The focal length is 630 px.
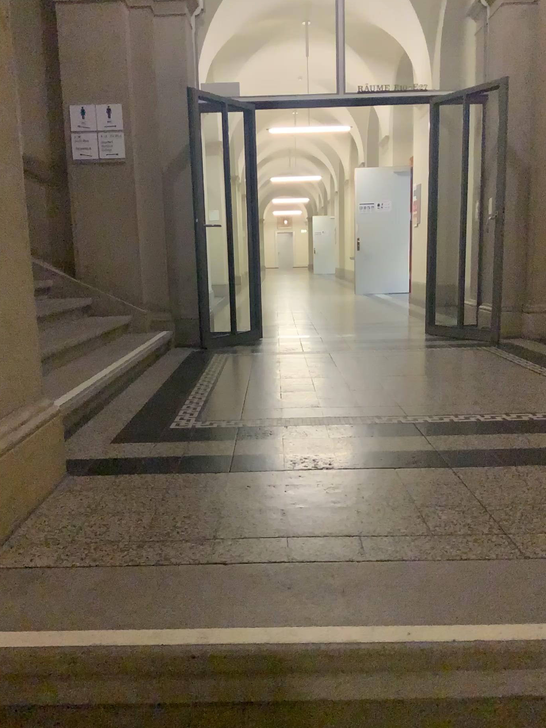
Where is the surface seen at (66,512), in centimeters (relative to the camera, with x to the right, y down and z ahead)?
(-64, 46, 196)

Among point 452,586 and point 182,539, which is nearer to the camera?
point 452,586

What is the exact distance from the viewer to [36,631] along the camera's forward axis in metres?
1.32

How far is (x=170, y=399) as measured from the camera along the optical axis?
3493 millimetres

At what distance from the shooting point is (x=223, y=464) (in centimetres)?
240

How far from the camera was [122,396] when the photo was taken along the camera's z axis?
11.6 ft

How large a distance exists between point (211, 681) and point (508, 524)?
953mm

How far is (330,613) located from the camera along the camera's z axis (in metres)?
1.37

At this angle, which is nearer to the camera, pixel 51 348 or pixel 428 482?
pixel 428 482

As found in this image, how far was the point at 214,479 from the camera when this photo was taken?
88.3 inches

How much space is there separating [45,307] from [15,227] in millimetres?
3111

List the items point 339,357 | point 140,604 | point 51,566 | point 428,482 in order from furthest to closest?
point 339,357 > point 428,482 > point 51,566 > point 140,604

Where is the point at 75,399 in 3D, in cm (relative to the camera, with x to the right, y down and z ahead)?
(-80, 14, 257)

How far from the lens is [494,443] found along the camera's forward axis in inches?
99.8

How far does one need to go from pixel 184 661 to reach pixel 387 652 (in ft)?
1.34

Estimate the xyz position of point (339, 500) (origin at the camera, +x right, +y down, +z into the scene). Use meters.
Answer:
(0.21, 0.44, 2.02)

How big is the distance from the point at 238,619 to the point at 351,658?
25cm

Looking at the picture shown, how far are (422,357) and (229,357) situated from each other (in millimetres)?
1440

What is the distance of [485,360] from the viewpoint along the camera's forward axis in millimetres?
4383

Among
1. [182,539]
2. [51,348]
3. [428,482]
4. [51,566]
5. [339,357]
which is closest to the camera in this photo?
[51,566]

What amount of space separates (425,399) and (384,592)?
6.55ft

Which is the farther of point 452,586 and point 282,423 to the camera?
point 282,423

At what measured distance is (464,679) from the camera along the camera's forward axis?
1324 mm
